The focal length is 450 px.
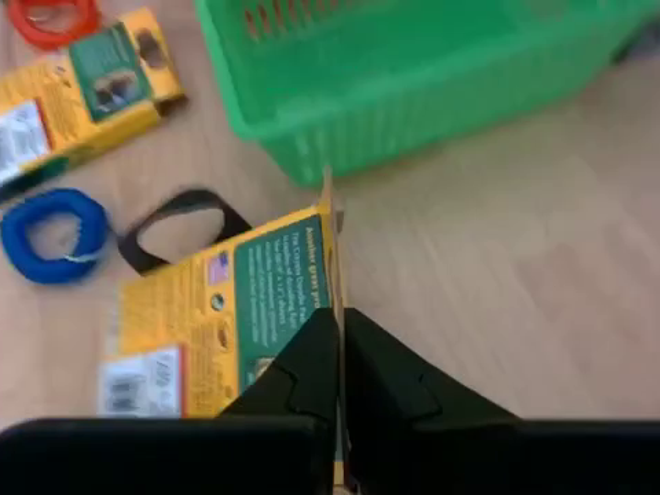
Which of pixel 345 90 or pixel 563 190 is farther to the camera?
pixel 345 90

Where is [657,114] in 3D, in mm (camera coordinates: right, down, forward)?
(135, -55, 197)

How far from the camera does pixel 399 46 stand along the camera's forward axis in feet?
0.73

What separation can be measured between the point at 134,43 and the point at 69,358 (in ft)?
0.54

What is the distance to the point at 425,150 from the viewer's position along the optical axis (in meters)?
0.20

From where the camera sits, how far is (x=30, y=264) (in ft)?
0.61

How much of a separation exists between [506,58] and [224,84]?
0.305 feet

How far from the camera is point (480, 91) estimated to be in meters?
0.16

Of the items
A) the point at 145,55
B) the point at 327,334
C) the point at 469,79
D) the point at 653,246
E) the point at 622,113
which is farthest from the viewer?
the point at 145,55

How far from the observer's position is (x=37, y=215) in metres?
0.20

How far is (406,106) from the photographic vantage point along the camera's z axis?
0.510ft

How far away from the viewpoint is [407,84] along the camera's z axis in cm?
14.5

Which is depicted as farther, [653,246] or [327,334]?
[653,246]

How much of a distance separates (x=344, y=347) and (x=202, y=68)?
197 mm

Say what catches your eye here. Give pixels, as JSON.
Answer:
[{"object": "blue ring", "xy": [52, 235]}, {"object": "yellow-and-green packet", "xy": [227, 323]}]

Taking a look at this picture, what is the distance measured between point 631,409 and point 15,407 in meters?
0.23

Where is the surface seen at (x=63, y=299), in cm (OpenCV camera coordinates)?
(-11.7, 2.3, 18.6)

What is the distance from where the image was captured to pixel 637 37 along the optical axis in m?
0.21
